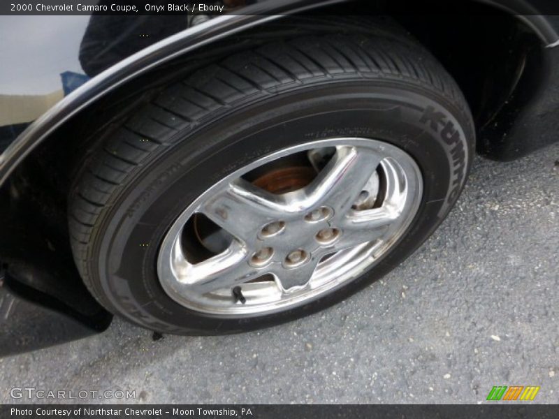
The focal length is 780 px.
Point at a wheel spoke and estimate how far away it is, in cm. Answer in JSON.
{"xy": [215, 270], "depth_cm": 129.9}
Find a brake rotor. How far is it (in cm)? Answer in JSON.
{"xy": [263, 182], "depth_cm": 126.2}
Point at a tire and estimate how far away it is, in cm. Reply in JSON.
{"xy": [247, 134], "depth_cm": 108.8}
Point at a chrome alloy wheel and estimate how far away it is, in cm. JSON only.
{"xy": [291, 228], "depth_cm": 127.2}
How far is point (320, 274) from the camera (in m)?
1.444
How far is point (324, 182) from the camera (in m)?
1.237
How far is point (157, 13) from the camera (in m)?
0.984
